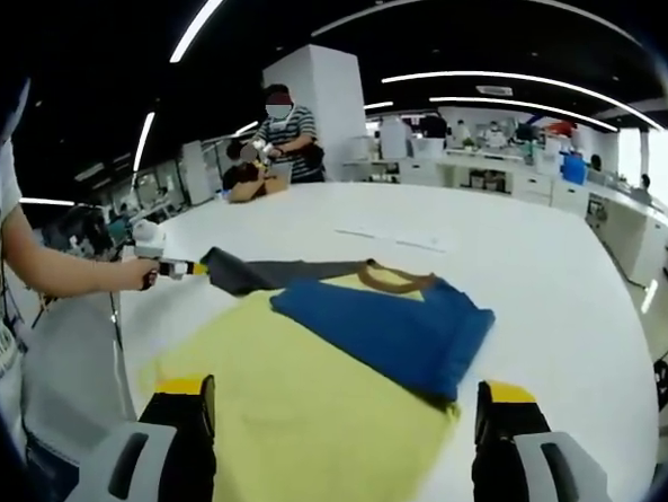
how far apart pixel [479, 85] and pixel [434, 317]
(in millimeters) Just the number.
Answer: 6418
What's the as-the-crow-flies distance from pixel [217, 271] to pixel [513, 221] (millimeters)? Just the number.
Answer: 772
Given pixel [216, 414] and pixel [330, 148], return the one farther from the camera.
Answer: pixel [330, 148]
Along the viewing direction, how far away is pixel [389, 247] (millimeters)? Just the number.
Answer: 489
